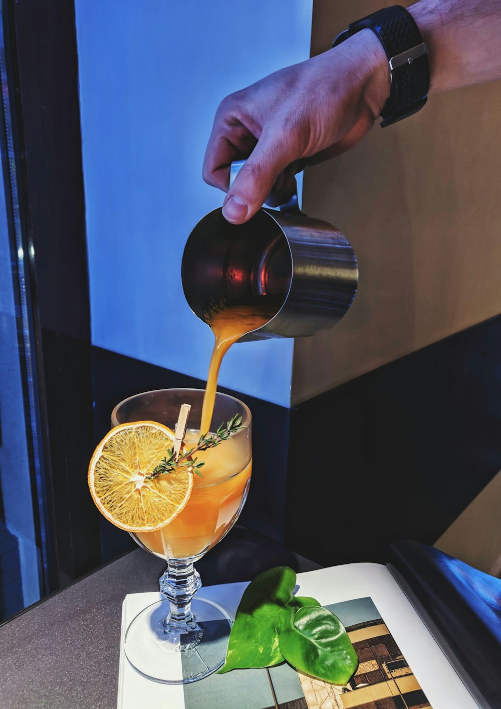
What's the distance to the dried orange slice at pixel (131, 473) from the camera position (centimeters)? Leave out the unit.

37.0

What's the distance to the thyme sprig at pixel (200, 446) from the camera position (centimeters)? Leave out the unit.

37.1

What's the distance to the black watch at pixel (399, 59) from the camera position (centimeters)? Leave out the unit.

40.9

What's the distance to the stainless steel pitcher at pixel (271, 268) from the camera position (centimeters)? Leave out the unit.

43.2

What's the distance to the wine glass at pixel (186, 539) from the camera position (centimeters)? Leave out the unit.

39.1

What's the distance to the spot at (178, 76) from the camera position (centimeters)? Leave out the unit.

48.2

